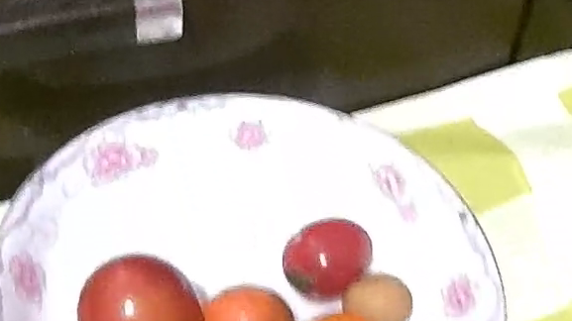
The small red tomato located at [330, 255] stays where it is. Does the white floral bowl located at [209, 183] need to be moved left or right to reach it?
right
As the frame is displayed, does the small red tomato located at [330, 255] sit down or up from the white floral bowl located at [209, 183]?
down
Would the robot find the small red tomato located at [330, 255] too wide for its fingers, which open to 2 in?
nope
